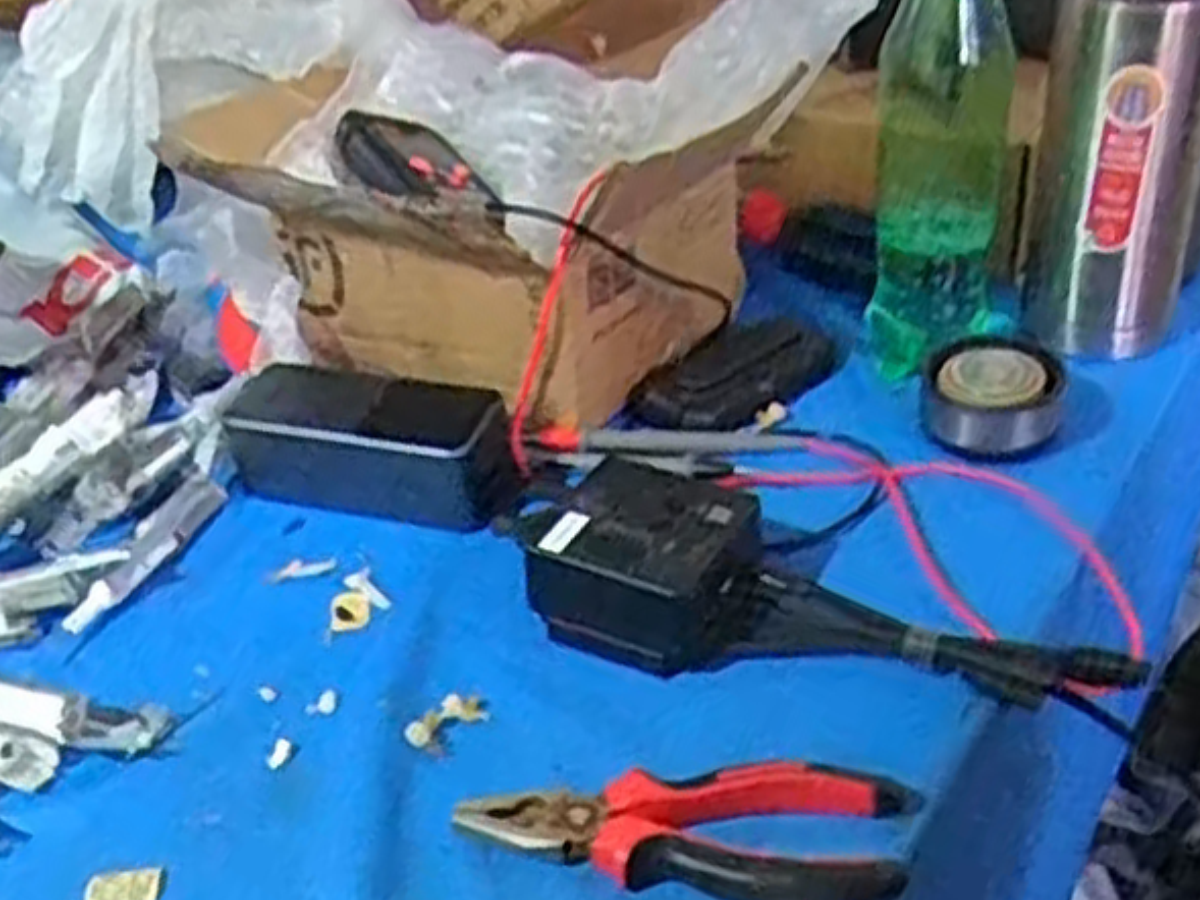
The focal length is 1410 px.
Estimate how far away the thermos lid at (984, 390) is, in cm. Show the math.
Opposite edges: (920, 397), (1065, 397)
Actual size ≈ 7.0 cm
Size in the image = 1065 − 920 = 145 px
Depth = focal length × actual size / size in the image = 1410 × 7.0 / 145 = 68.1 cm
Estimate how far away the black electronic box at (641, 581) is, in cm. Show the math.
Opposite edges: (523, 566), (761, 566)
Actual size ≈ 10.1 cm
Size in the image = 761 − 523 = 238 px
Depth = focal length × actual size / size in the image = 1410 × 10.1 / 238 = 59.8 cm
